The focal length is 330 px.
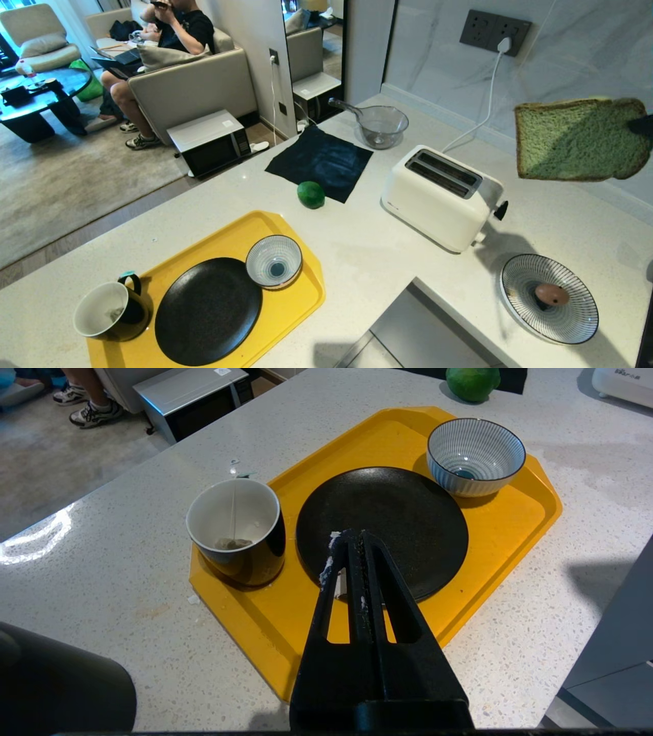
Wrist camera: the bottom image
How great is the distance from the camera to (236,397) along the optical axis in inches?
69.25

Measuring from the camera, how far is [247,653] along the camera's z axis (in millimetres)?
315

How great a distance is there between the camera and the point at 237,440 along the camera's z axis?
1.734 ft

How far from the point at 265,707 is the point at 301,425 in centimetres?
42.4

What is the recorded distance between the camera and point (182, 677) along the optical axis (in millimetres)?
336

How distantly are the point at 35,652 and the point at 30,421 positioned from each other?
2.560m

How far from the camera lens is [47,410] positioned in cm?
207.5

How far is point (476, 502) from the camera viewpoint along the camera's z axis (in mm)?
436

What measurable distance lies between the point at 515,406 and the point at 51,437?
94.42 inches

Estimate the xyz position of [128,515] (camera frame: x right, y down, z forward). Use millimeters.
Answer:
(-270, -54, 453)

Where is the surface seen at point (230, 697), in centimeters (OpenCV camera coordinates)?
(-9.3, 13.8, 32.3)

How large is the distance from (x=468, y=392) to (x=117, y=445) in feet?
6.425

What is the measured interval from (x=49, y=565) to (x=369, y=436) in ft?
1.549

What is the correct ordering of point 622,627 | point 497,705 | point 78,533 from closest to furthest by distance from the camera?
1. point 497,705
2. point 78,533
3. point 622,627

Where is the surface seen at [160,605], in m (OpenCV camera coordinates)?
(-0.190, 0.057, 0.380)

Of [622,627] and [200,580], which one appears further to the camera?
[622,627]

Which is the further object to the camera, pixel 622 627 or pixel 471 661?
pixel 622 627

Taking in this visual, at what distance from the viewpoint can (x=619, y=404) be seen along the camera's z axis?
535mm

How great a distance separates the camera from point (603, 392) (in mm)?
531

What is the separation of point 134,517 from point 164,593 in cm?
13.6

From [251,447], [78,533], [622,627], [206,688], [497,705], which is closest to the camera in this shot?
[497,705]

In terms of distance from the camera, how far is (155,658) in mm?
347
